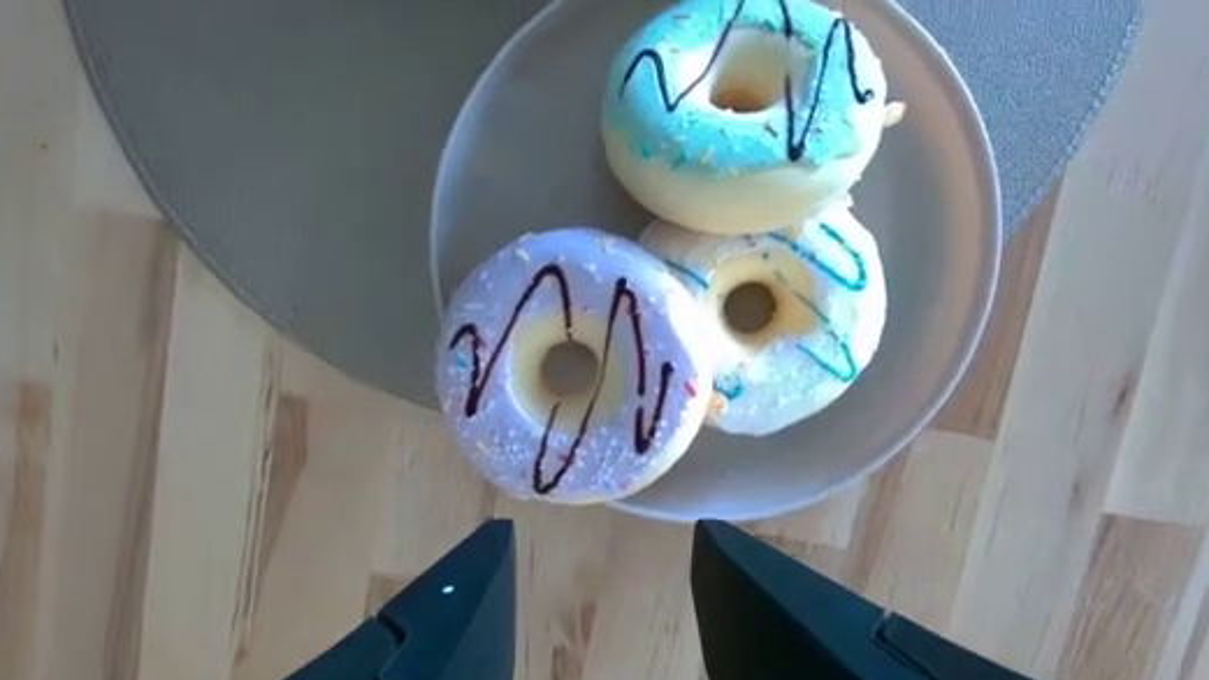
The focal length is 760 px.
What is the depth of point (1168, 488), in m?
0.274
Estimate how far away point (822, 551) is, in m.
0.285
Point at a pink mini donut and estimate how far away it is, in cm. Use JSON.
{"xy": [574, 367], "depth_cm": 22.7}
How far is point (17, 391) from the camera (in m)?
0.293
